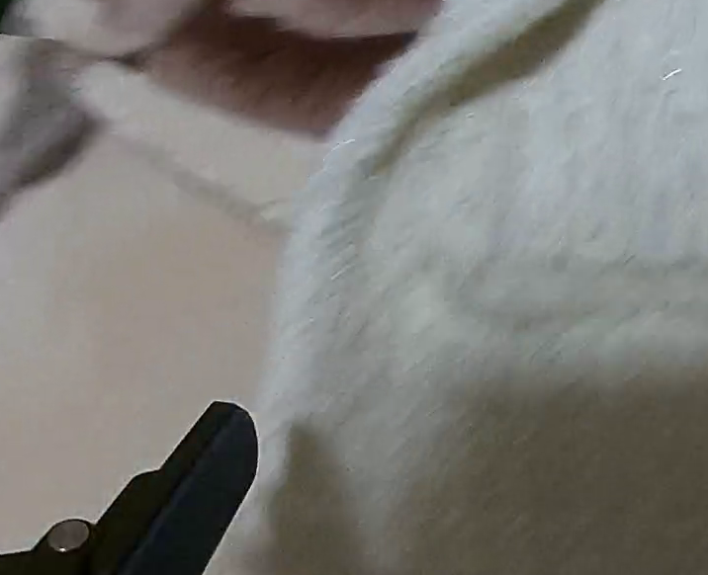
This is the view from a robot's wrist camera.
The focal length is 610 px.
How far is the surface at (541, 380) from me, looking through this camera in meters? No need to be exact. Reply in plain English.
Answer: The camera is separated from the surface at (541, 380) by 0.15 m.
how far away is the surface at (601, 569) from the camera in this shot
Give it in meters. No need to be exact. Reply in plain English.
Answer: From the lens, the surface at (601, 569) is about 0.14 m away.
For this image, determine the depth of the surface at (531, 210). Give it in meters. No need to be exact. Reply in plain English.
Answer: The z-distance from the camera to the surface at (531, 210) is 0.15 m.
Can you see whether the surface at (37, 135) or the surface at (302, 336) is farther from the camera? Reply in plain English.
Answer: From the camera's viewpoint, the farther of the surface at (37, 135) and the surface at (302, 336) is the surface at (37, 135).
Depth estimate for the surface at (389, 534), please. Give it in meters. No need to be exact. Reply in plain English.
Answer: Relative to the camera, the surface at (389, 534) sits at a depth of 0.16 m.
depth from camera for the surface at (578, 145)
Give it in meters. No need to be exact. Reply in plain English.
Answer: The camera's distance to the surface at (578, 145) comes out to 0.15 m.
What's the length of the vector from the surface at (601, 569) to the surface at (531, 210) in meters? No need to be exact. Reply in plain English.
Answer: The surface at (601, 569) and the surface at (531, 210) sit about 0.10 m from each other.
